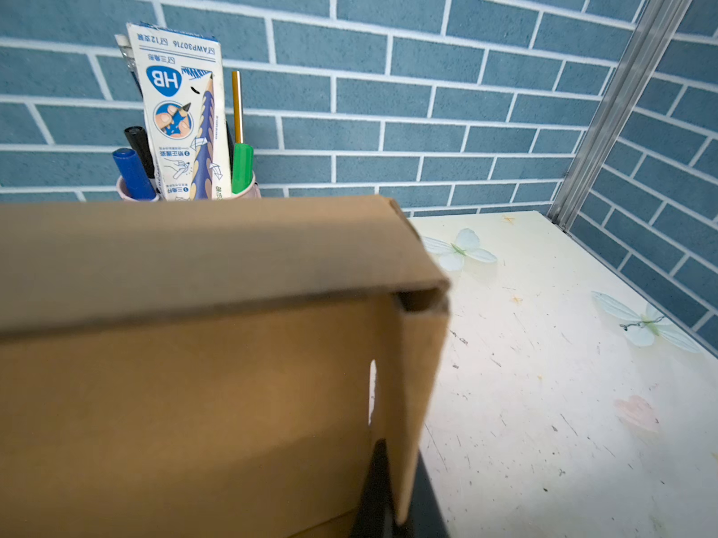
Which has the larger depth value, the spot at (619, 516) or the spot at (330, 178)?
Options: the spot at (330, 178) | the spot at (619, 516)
the spot at (330, 178)
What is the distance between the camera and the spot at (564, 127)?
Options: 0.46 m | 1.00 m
0.46 m
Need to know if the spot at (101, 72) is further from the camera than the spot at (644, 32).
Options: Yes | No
No
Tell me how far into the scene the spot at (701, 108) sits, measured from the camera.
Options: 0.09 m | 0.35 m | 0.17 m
0.35 m
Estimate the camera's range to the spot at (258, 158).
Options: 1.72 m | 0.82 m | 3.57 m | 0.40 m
0.40 m
